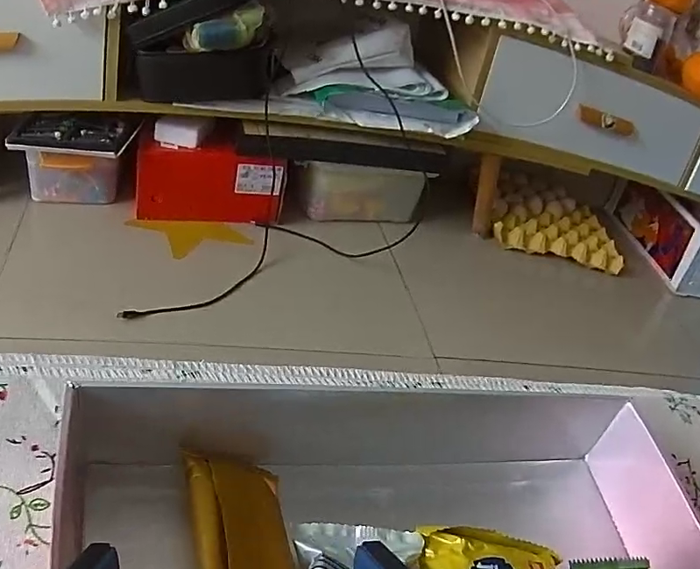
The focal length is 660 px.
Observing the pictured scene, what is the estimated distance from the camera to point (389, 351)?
2.818 feet

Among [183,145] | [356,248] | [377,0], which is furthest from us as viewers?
[356,248]

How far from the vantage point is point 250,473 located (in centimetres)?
22.7

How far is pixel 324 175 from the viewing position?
3.350ft

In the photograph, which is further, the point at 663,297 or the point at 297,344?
the point at 663,297

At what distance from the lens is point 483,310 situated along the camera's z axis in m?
0.989

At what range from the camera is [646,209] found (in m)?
1.346

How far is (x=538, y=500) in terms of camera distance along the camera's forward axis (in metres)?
0.280

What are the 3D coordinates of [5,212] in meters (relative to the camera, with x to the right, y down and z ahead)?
(-0.529, -0.130, 0.920)

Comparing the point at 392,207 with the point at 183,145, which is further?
the point at 392,207

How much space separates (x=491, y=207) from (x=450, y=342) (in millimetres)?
337

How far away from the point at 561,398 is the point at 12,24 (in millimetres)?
815

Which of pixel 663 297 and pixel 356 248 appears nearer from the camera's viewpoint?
pixel 356 248

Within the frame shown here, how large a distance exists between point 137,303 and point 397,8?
548 millimetres

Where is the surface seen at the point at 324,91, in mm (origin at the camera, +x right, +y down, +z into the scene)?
(-29, -278, 913)

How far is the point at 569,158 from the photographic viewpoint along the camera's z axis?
3.469ft

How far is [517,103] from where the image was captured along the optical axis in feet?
3.217

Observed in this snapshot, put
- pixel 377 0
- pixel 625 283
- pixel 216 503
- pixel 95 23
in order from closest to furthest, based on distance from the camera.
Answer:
pixel 216 503, pixel 95 23, pixel 377 0, pixel 625 283

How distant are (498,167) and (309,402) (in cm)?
91.8

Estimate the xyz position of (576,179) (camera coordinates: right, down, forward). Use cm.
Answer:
(51.1, -24.8, 139.7)

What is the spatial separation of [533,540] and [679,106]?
1.018 m

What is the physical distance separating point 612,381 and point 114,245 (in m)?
0.774

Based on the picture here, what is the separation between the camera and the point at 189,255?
92.4 cm
